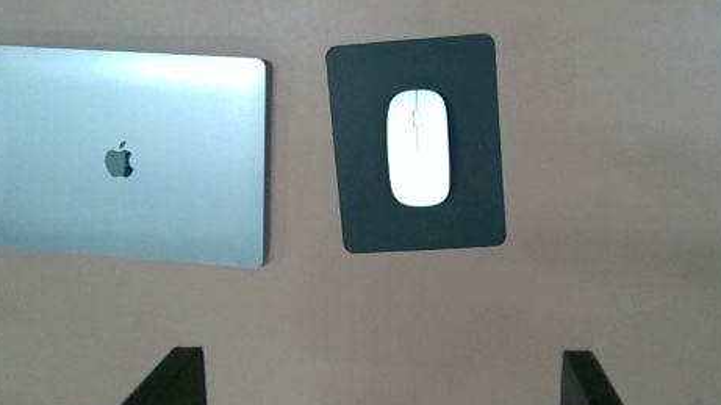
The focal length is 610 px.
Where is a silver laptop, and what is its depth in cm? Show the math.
Pixel: (129, 154)
Edge pixels: (114, 255), (124, 52)
Apparent size = √((124 - 114)² + (255 - 52)²) = 203 px
Actual size ≈ 21.1 cm
Distance from the camera = focal length × actual size / apparent size = 610 × 21.1 / 203 = 63.4 cm
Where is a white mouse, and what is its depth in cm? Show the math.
Pixel: (418, 113)
Edge pixels: (414, 89), (421, 206)
Apparent size = √((421 - 414)² + (206 - 89)²) = 117 px
Actual size ≈ 11.3 cm
Distance from the camera = focal length × actual size / apparent size = 610 × 11.3 / 117 = 58.9 cm
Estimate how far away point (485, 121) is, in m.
0.590
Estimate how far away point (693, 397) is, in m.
0.614
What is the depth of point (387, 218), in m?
0.610
